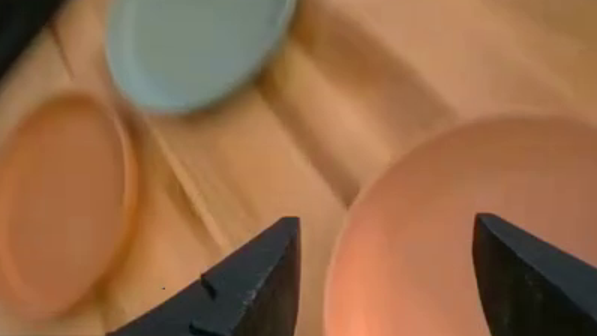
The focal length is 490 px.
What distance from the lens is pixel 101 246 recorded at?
400 millimetres

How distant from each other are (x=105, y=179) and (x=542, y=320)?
39.3 cm

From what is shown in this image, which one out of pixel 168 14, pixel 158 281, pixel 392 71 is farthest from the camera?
pixel 168 14

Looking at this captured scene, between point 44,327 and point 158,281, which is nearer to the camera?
point 158,281

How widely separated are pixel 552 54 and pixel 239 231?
0.224 meters

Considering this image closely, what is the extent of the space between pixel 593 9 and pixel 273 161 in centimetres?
21.2

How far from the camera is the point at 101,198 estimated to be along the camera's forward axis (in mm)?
412

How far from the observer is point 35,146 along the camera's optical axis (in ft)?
1.539

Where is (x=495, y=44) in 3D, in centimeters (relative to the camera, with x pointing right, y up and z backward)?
(11.5, 7.2, -27.2)

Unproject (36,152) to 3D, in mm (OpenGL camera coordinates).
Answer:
(-238, 15, -467)

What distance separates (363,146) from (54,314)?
28.1 centimetres

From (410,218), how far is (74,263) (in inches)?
11.15

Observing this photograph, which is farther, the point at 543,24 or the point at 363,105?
the point at 363,105

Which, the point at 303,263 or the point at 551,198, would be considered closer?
the point at 551,198

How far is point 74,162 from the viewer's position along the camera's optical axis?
1.439 ft

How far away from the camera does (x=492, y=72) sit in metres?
0.269

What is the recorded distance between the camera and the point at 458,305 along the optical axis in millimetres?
255

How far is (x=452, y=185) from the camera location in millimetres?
268

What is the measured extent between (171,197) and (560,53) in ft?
0.917

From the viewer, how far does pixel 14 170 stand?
1.571ft

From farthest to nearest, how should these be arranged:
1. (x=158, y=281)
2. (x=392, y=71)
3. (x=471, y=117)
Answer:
(x=158, y=281)
(x=392, y=71)
(x=471, y=117)

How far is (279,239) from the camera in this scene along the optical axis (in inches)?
3.55

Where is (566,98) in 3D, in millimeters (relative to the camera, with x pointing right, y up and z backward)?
(143, 37, -247)
